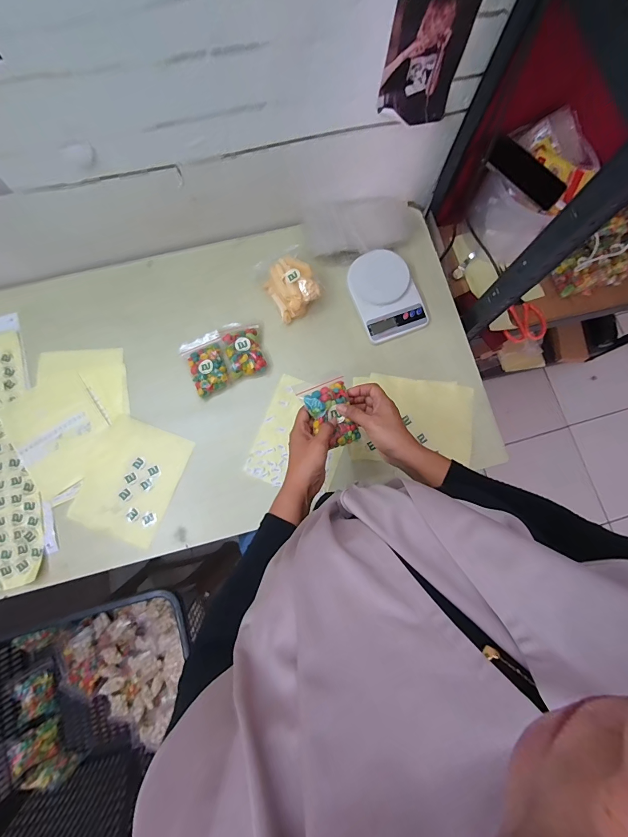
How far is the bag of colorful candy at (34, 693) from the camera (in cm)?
80.8
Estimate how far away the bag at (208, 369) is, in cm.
68.9
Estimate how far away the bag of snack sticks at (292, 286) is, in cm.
70.1
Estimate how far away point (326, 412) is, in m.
0.52
